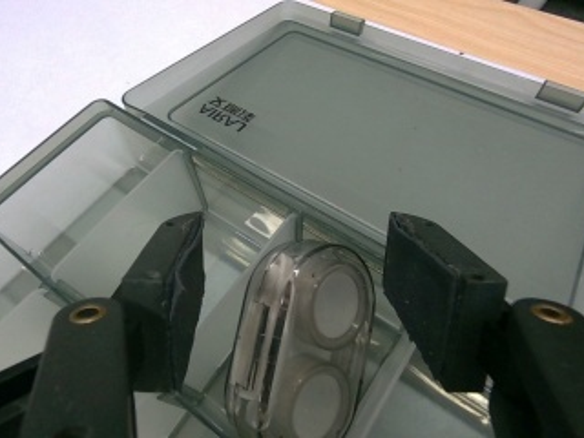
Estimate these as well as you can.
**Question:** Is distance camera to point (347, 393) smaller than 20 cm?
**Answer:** Yes

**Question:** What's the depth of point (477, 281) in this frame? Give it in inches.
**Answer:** Approx. 2.5 in

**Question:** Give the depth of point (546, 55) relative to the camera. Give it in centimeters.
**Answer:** Approx. 24.7 cm

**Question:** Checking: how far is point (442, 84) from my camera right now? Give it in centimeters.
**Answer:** Approx. 20.7 cm

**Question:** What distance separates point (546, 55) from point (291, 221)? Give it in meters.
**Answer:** Approx. 0.224 m

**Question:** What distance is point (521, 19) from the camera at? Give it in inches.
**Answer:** Approx. 10.6 in

